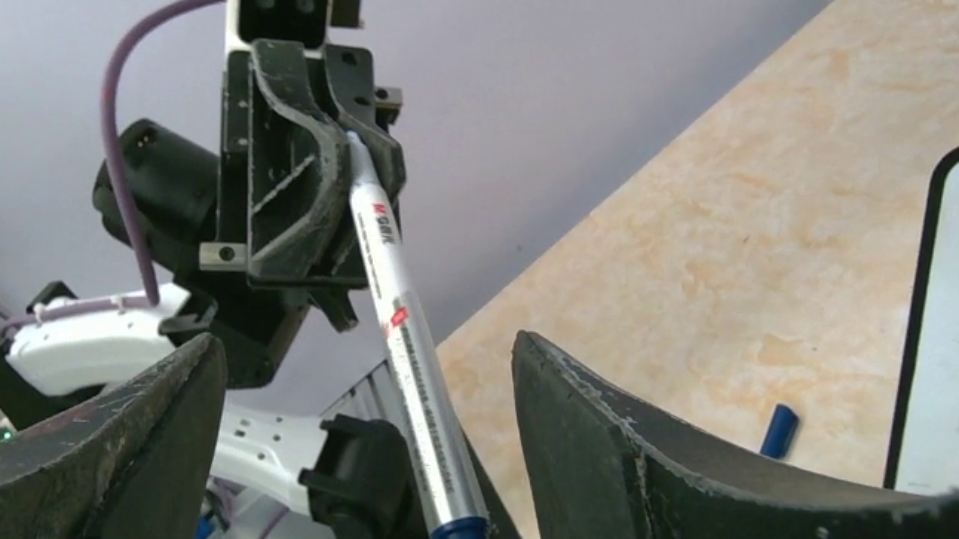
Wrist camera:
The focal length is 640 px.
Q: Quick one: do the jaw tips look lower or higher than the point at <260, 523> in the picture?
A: Higher.
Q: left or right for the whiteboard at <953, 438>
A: Right.
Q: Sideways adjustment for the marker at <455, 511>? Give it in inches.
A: Right 0.6 in.
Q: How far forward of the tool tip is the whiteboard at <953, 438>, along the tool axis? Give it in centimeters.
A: ~4.3 cm.
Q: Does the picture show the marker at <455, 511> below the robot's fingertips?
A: Yes.
